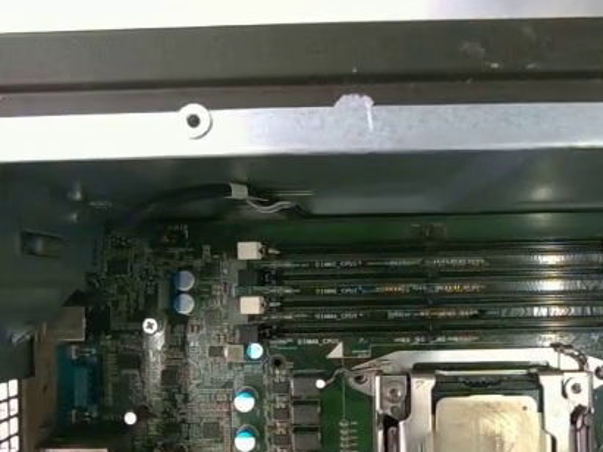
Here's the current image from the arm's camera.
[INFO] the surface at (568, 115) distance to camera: 83mm
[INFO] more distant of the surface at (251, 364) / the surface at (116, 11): the surface at (116, 11)
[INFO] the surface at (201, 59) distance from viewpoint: 84mm
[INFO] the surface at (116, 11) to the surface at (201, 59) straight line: 210mm
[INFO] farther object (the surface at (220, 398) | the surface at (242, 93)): the surface at (220, 398)
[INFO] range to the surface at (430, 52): 83mm
